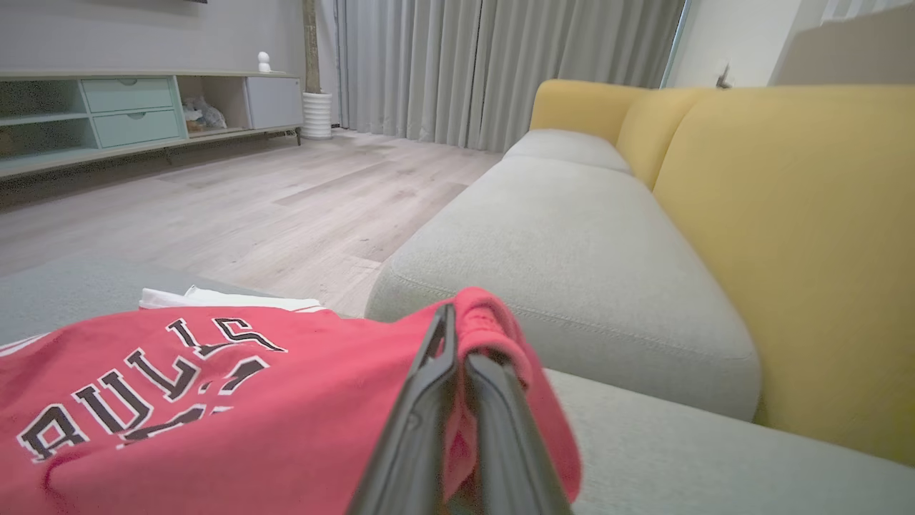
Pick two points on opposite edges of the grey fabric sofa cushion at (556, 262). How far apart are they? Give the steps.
True size: about 51.1 cm
Opposite edges: (424, 226), (735, 312)
Apparent size = sqrt((735 - 424)^2 + (312 - 226)^2) = 323 px
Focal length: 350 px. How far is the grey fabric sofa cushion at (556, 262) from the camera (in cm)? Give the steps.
Distance = focal length * true size / apparent size = 350 * 51.1 / 323 = 55.4 cm
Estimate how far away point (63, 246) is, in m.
1.118
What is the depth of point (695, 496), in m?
0.218
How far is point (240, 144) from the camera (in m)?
2.591
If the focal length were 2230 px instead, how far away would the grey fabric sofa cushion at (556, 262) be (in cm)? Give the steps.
Distance = focal length * true size / apparent size = 2230 * 51.1 / 323 = 352.8 cm
